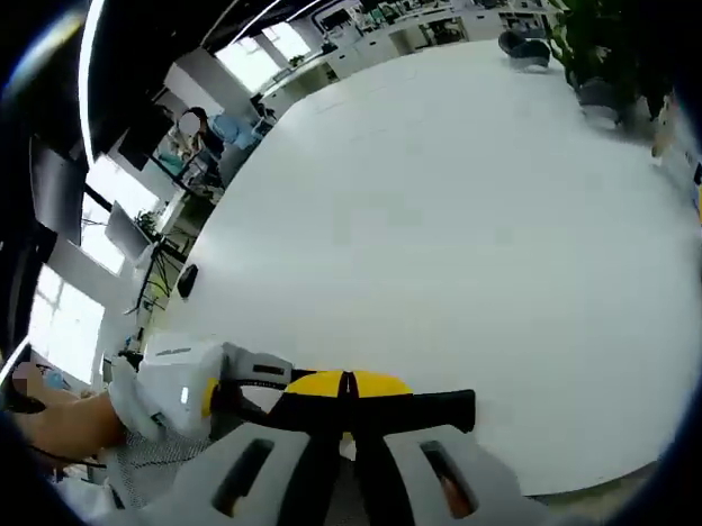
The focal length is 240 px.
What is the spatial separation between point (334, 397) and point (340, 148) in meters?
0.485

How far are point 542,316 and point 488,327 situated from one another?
0.054 meters

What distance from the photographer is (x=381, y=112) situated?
0.464 meters

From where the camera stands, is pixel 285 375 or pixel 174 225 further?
pixel 174 225

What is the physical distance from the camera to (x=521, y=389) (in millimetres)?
137

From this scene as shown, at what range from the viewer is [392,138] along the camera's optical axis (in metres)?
0.388

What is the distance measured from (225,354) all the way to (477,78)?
26.47 inches

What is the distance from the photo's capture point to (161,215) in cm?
251.8

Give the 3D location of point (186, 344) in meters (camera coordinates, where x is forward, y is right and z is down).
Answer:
(0.135, -0.120, 0.060)

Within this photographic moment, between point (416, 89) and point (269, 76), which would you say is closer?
point (416, 89)

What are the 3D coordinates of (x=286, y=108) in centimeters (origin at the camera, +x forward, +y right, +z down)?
(269.9, -89.1, -214.5)

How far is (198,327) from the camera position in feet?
1.399

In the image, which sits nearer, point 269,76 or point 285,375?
point 285,375

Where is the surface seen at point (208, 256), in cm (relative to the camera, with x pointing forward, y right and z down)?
(56.7, -38.9, -1.7)

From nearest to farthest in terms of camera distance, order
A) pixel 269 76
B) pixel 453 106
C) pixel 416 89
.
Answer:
pixel 453 106, pixel 416 89, pixel 269 76

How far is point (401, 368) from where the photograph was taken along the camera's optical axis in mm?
203

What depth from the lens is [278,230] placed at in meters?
0.424

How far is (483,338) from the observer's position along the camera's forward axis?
0.582 ft

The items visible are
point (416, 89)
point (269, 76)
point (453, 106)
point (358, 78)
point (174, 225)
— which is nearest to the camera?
point (453, 106)

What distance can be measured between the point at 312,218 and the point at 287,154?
13.88 inches

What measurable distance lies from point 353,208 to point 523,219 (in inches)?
9.14

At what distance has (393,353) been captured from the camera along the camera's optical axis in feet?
0.704

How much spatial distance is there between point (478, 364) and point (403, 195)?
22.9cm
